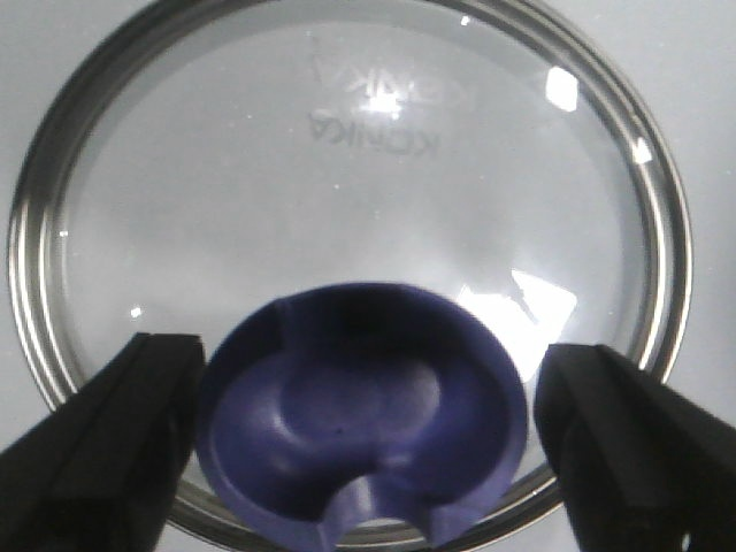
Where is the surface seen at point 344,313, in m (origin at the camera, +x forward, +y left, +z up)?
(0.101, 0.004, -0.011)

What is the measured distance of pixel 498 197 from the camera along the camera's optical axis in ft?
0.49

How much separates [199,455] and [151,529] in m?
0.03

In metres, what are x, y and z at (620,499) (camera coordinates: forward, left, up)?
(0.071, -0.031, -0.031)

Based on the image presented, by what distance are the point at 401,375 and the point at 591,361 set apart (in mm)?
34

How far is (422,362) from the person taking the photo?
4.23 inches

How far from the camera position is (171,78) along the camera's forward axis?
0.14 m

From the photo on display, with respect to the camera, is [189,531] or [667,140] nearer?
[667,140]

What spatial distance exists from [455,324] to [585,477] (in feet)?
0.10

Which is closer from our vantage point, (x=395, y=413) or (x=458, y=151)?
(x=395, y=413)

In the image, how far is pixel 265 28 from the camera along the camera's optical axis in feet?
0.44

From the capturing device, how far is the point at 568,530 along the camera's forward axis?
0.19m

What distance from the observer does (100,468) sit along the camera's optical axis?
7.0 centimetres

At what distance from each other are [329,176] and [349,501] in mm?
77

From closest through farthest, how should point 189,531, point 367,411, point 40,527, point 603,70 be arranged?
point 40,527
point 367,411
point 603,70
point 189,531

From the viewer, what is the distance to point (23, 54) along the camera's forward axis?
13.5cm

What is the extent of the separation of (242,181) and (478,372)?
79 mm

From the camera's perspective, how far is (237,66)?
13.7 cm

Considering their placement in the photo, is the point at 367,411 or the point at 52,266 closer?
the point at 367,411

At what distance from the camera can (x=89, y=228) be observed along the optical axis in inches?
5.86

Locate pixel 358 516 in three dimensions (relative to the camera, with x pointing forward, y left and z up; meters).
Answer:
(0.112, 0.002, -0.053)

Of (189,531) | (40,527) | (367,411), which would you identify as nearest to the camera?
(40,527)

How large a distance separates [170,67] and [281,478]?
9.7 cm
